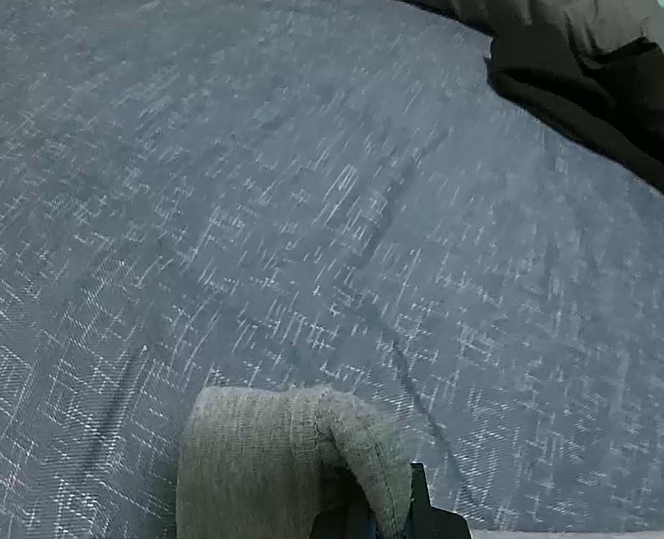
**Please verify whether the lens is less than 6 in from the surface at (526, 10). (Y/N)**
N

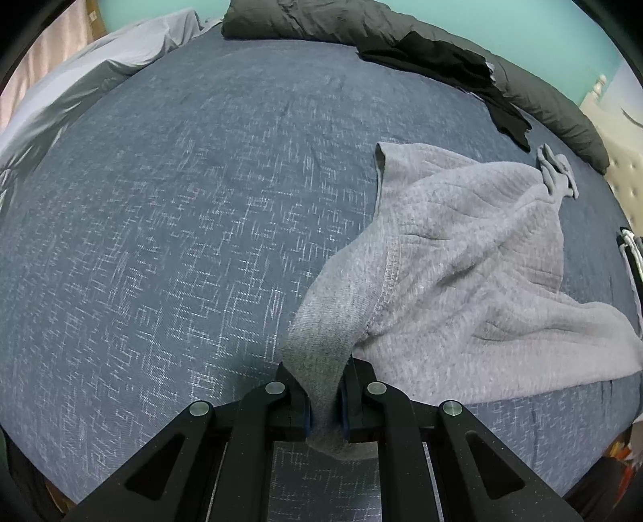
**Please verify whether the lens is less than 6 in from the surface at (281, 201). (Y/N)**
N

